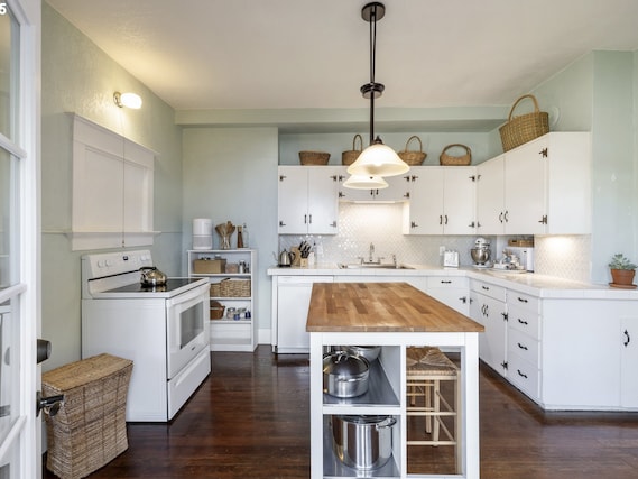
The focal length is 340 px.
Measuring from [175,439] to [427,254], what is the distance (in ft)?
11.3

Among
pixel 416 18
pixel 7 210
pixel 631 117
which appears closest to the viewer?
pixel 7 210

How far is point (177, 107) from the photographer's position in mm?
3885

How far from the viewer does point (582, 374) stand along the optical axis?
2572mm

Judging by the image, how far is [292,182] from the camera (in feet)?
13.4

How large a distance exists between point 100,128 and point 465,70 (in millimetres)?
3096

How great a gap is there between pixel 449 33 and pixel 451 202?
204 cm

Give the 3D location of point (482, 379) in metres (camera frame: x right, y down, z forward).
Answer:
(1.52, 1.31, 3.18)

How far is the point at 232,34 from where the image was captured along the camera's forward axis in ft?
8.18

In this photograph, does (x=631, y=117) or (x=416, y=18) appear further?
(x=631, y=117)

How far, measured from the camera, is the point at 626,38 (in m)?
2.60

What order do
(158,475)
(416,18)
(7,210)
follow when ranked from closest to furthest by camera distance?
1. (7,210)
2. (158,475)
3. (416,18)

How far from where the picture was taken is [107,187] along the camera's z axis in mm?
2712

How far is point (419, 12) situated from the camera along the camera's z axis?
2.26 m

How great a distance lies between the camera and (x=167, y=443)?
2.18m

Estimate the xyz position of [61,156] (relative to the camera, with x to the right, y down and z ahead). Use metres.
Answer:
(-1.72, -0.55, 2.23)

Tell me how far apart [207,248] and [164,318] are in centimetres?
162

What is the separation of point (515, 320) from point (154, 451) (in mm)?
2905

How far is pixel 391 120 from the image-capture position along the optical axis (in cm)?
389

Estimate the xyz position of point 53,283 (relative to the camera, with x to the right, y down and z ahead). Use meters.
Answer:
(-1.71, 0.28, 2.15)

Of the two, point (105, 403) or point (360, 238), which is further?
point (360, 238)

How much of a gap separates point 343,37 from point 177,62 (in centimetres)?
145

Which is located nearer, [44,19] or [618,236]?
[44,19]
